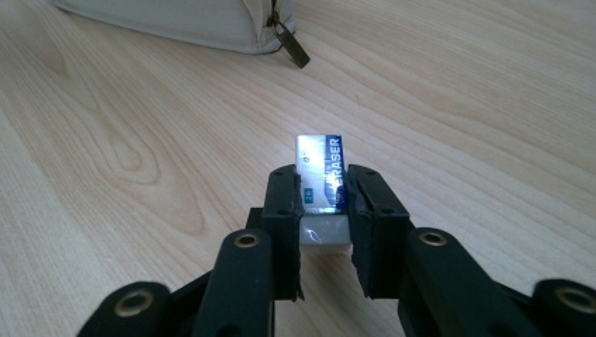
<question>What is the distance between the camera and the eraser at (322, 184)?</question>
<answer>Around 8.8cm.</answer>
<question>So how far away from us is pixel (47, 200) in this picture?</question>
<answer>It's 14.1cm away.</answer>
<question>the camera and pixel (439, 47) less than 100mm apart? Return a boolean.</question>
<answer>False</answer>
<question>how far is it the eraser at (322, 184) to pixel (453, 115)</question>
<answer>Close to 10.1cm.</answer>
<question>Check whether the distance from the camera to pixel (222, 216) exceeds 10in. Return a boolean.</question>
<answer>False</answer>
